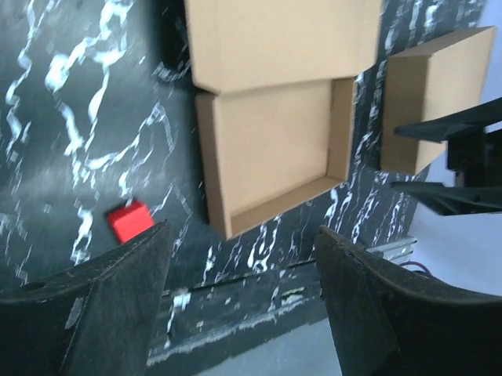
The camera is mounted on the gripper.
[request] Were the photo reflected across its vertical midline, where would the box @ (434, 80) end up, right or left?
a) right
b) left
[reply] b
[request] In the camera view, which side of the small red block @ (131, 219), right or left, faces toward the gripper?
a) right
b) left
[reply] a
